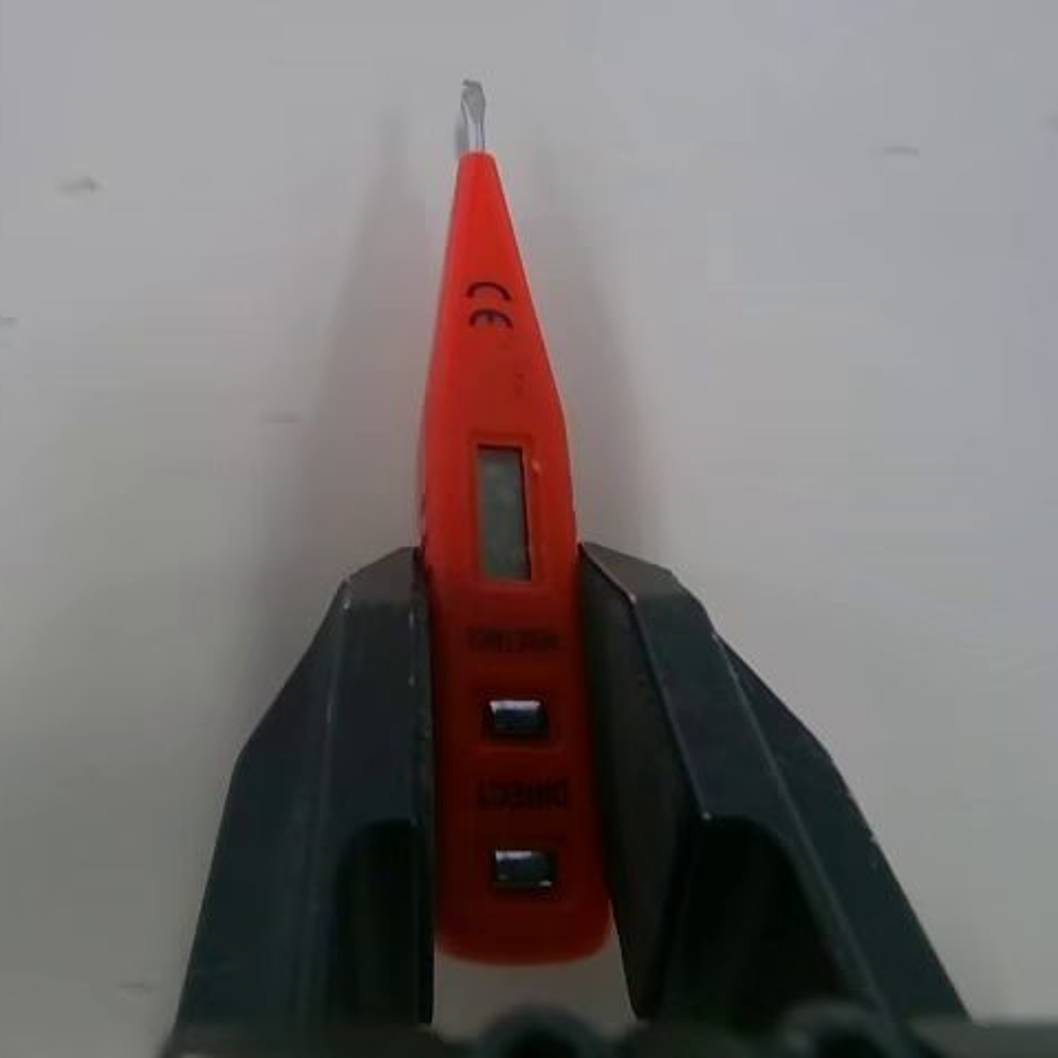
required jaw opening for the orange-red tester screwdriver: 1.5 cm.
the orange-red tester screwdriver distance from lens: 8.8 cm.
